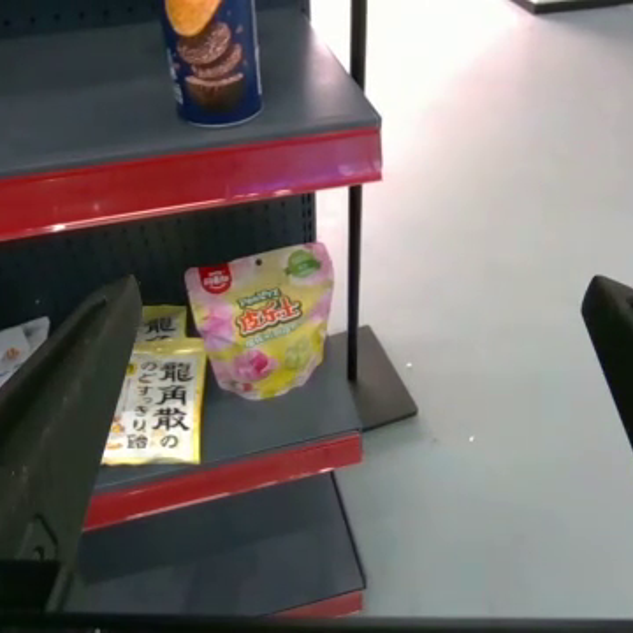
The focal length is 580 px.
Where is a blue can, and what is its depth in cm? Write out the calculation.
Pixel: (215, 64)
Edges: (171, 65), (257, 58)
Apparent span = √((257 − 171)² + (65 − 58)²) = 86 px
Actual span ≈ 6.1 cm
Distance from the camera = focal length × actual span / apparent span = 580 × 6.1 / 86 = 41.1 cm
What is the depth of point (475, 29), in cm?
325.4
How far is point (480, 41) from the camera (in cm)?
312.0
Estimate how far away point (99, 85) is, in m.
0.503
